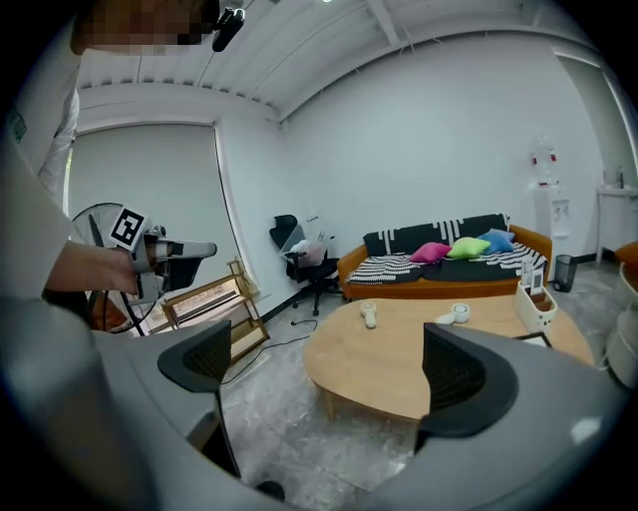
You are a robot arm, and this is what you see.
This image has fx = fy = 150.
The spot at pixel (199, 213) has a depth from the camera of 130.1 cm.
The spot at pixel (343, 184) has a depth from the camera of 178.9 cm.
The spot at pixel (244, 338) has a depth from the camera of 108.1 cm.
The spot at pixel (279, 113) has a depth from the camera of 182.6 cm.
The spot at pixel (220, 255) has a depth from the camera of 143.2 cm.
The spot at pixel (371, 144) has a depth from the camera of 145.6 cm.
